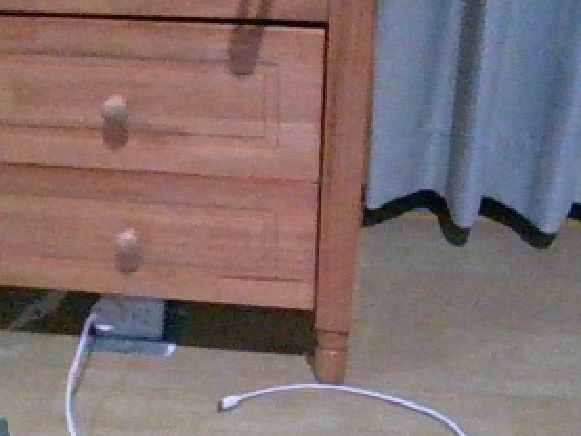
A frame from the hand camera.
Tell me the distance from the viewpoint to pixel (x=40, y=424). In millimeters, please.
895 mm.
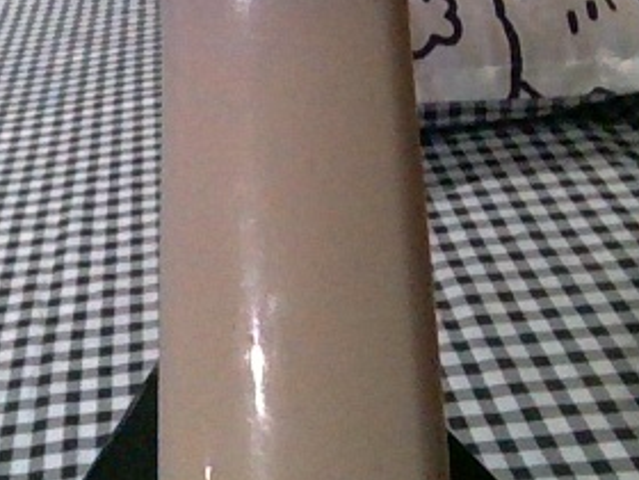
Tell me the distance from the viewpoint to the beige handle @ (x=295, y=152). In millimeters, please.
79 mm.
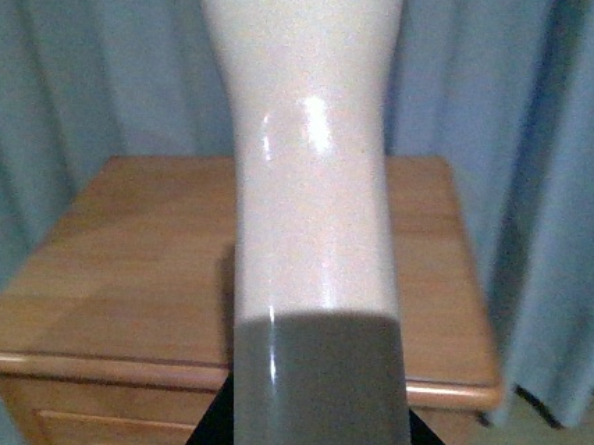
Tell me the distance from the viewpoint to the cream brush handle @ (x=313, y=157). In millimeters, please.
83 mm.
